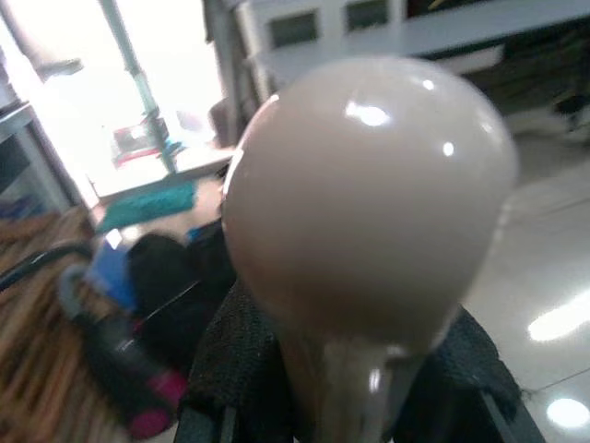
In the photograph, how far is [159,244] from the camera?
0.97 m

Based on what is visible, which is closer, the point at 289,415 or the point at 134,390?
the point at 289,415

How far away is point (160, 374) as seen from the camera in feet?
2.83

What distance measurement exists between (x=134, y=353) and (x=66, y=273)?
23.8 cm

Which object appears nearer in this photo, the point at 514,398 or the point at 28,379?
the point at 514,398

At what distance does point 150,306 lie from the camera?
852 millimetres

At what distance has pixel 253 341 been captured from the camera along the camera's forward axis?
0.198ft

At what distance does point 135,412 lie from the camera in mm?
861

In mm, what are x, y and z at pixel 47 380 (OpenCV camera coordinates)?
(-531, 337, 786)

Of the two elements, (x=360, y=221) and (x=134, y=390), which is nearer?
(x=360, y=221)

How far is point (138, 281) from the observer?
0.90 metres

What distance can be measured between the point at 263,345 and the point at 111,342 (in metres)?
0.92

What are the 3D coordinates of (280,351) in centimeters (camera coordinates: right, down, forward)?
(-0.3, 2.1, 6.0)

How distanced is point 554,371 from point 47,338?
1140 mm

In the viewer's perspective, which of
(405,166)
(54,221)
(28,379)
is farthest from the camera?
(54,221)

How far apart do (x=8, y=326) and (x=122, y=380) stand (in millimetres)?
271

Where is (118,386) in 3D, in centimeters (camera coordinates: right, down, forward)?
(-40.7, 37.2, 83.8)

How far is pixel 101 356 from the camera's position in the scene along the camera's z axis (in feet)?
2.71

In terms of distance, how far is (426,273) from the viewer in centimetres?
5.5

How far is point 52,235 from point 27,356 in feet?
0.95

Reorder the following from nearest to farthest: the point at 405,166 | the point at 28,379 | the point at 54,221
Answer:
the point at 405,166, the point at 28,379, the point at 54,221

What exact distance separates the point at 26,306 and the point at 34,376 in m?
0.17

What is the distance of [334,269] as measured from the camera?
0.06 m
